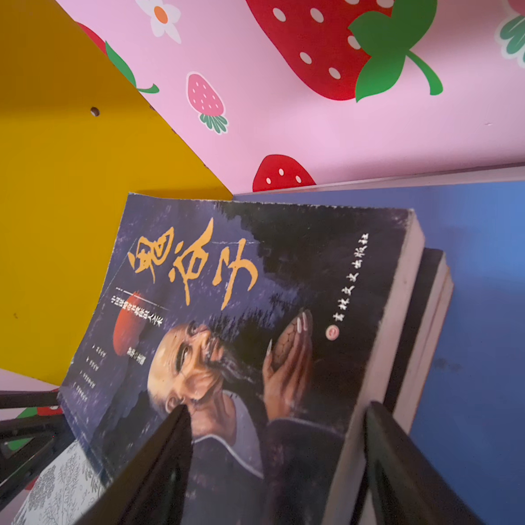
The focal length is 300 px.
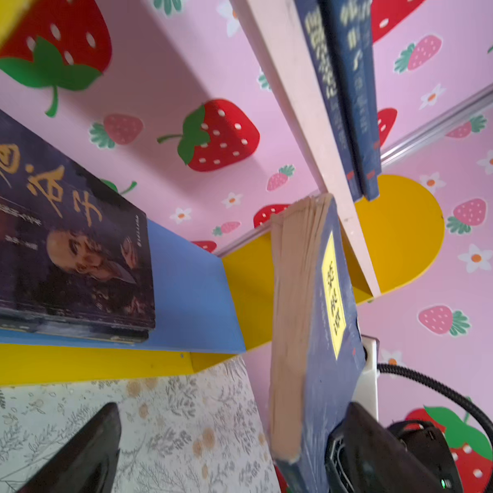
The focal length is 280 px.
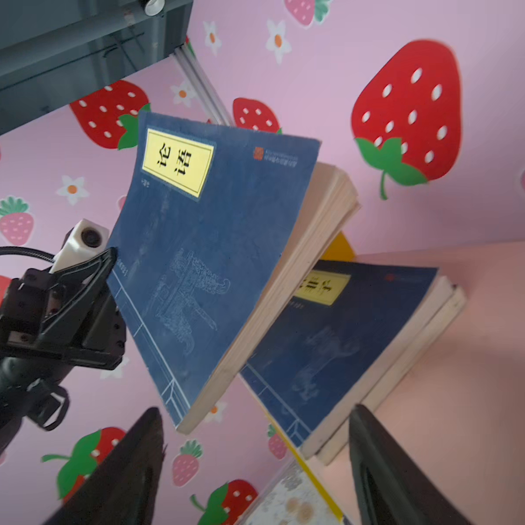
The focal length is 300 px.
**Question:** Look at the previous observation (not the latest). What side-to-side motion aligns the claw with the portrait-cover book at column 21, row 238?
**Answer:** I'd say 162 mm left.

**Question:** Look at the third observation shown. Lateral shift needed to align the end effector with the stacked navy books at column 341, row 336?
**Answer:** 59 mm right to line up with the stacked navy books at column 341, row 336.

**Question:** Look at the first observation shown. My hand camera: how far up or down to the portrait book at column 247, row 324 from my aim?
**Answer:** 10 mm up relative to the gripper axis.

